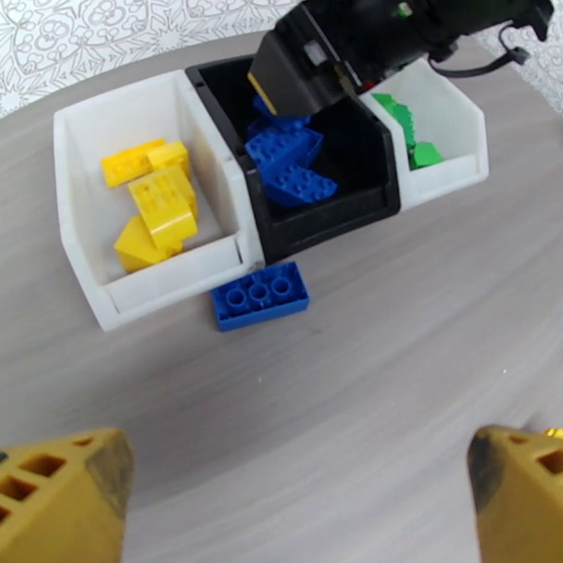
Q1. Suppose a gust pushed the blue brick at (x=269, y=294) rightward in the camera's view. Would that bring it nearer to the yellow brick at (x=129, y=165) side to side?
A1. no

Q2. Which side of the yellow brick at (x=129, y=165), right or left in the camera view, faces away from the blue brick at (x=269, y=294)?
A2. left

